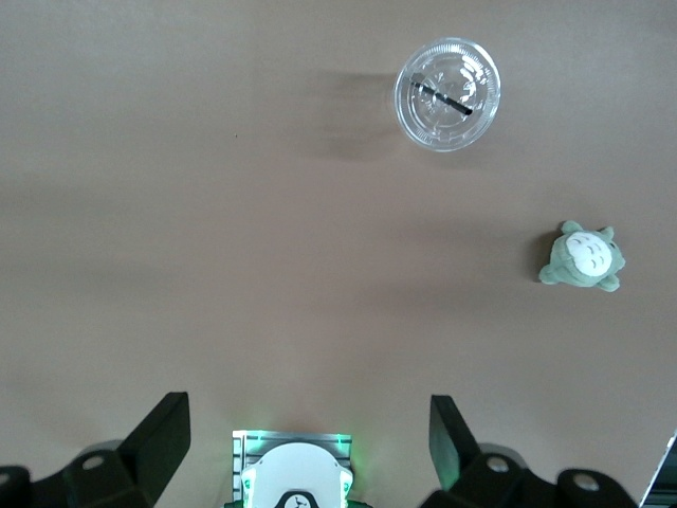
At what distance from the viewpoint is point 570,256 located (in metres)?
0.526

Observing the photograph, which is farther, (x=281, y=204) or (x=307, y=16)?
(x=281, y=204)

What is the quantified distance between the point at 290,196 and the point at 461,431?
44.9 centimetres

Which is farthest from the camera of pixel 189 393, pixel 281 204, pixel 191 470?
pixel 191 470

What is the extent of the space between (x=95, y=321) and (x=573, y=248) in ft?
2.183

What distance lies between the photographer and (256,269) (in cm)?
57.0

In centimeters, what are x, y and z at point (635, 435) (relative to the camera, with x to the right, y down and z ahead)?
(51.2, 31.3, 70.6)

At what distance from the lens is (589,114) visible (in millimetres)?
522

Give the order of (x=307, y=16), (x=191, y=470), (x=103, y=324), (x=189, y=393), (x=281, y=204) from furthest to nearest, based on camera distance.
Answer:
1. (x=191, y=470)
2. (x=189, y=393)
3. (x=103, y=324)
4. (x=281, y=204)
5. (x=307, y=16)

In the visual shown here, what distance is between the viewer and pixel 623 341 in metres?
0.640

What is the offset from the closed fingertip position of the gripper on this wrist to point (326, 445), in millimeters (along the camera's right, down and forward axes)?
(-14, 258, 521)

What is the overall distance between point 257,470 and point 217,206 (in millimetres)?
428

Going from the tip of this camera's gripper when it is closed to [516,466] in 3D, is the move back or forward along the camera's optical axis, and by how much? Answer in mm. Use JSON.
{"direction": "back", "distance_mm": 59}

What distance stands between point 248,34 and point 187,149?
0.155 meters

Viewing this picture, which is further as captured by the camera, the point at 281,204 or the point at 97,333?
the point at 97,333

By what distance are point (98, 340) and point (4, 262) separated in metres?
0.159

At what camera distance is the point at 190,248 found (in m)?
0.555

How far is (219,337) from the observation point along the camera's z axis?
60.2 centimetres

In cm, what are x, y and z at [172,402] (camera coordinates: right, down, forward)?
(-5.7, 5.0, 13.8)

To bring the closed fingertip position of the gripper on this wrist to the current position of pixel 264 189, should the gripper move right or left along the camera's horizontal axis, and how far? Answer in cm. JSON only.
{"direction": "left", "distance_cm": 8.8}

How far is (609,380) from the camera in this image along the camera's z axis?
26.14 inches

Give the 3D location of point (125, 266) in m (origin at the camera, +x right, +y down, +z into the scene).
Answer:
(-0.296, 0.014, 0.558)

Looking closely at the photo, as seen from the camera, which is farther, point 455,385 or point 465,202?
point 455,385

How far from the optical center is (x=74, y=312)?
57.8cm

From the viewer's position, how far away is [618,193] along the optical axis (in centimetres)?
55.9

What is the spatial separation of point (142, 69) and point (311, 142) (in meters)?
0.215

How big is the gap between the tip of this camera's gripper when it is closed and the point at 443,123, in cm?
34.1
